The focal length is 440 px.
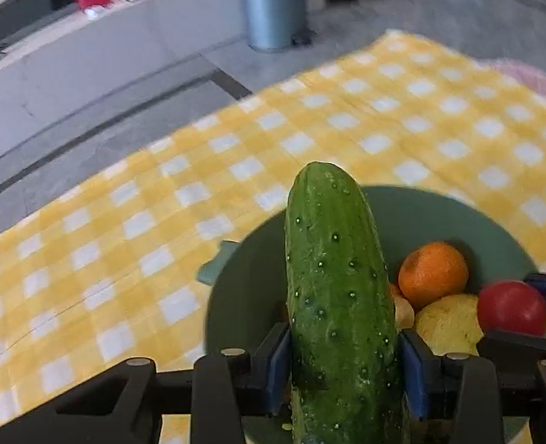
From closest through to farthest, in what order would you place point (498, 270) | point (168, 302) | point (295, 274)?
point (295, 274), point (498, 270), point (168, 302)

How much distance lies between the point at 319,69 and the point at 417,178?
24.8 cm

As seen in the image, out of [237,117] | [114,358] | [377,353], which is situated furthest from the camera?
[237,117]

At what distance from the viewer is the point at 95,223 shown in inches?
16.82

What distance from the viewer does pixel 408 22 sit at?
1.630 meters

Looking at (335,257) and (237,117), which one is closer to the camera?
(335,257)

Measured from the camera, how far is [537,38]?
147.1cm

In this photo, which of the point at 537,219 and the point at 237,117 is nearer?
the point at 537,219

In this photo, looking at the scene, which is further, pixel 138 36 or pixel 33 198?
pixel 138 36

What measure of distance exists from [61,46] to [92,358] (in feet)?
4.531

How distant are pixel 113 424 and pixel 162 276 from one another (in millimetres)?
301

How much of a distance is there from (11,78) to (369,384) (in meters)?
1.606

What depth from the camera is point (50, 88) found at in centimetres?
138.5

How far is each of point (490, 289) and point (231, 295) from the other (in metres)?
0.155

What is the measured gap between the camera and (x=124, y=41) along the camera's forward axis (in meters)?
1.444

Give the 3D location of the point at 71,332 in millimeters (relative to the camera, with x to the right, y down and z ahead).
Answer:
(-178, 92, 340)

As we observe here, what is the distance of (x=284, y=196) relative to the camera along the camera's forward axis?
1.336 feet

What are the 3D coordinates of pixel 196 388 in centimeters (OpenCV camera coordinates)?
(-1.7, 3.6, 8.9)

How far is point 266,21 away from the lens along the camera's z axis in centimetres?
148.2

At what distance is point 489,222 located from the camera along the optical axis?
0.815ft

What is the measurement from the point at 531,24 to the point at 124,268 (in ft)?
6.485

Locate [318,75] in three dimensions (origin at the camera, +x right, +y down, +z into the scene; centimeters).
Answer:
(5.6, -19.4, 55.6)

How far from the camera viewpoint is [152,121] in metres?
1.346
